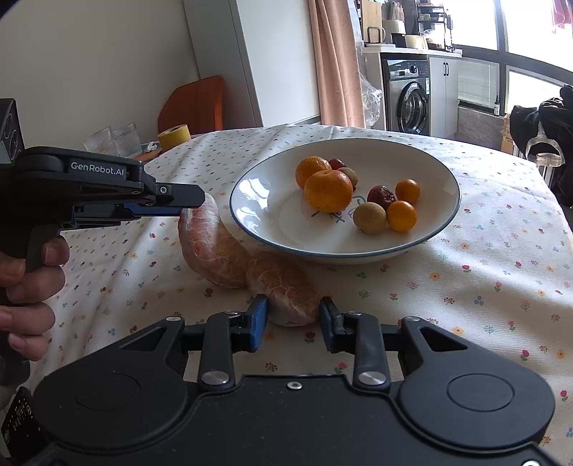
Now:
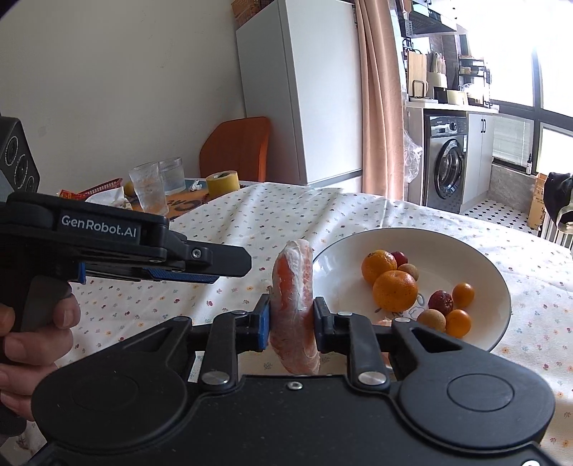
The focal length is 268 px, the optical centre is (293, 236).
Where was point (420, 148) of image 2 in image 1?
[379, 91]
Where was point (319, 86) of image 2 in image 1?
[268, 39]
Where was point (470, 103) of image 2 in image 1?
[430, 47]
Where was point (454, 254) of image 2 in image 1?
[396, 157]
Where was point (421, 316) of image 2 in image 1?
[357, 210]
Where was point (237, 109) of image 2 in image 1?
[191, 74]
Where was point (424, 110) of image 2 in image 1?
[381, 54]
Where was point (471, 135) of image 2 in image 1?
[433, 78]
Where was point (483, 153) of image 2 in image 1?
[448, 97]
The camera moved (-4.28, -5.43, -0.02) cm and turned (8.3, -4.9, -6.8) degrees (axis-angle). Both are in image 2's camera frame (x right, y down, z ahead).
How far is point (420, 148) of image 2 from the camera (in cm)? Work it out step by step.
Match in image 1: (379, 91)
Lens distortion: too large to triangulate
Estimated depth ≈ 133.4 cm
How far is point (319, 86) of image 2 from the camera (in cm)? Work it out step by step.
Match in image 1: (268, 39)
Lens distortion: too large to triangulate
Estimated depth ≈ 98.1 cm
